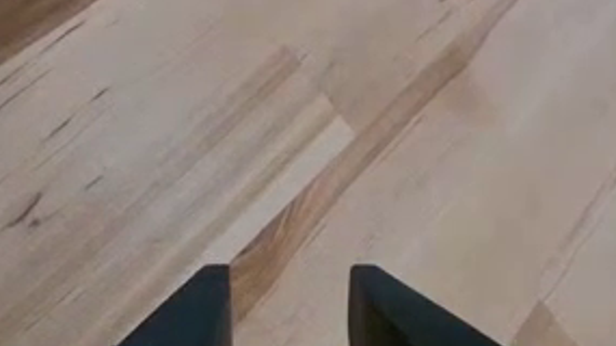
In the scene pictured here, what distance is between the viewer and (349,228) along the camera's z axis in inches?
9.44

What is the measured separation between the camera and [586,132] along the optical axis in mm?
308

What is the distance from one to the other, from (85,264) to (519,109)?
0.18 m

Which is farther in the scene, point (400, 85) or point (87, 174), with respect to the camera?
point (400, 85)

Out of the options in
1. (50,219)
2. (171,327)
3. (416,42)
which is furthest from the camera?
(416,42)

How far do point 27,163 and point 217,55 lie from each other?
0.07 meters

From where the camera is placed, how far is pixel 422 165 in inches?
10.27

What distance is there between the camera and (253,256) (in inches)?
8.67

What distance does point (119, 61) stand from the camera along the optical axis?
0.21 meters

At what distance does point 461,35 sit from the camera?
28.4 centimetres

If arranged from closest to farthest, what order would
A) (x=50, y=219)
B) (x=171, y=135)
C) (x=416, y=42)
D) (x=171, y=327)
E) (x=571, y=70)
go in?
1. (x=171, y=327)
2. (x=50, y=219)
3. (x=171, y=135)
4. (x=416, y=42)
5. (x=571, y=70)

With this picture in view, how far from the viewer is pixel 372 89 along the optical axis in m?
0.26

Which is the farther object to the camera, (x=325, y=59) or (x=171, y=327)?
(x=325, y=59)

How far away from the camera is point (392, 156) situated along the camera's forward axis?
255mm

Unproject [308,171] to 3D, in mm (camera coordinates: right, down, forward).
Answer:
(-1, 0, 237)

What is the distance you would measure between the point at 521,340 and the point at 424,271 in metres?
0.05

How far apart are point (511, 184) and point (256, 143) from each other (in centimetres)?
10.9

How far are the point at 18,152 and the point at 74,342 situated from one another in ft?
0.18

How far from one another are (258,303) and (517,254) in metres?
0.11

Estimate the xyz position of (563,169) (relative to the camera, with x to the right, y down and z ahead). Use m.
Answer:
(0.102, -0.001, 0.296)

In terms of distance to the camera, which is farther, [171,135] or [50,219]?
[171,135]

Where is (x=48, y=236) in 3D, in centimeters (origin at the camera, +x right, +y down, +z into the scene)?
(-7.3, 1.8, 19.0)

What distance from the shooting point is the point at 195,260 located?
210 millimetres
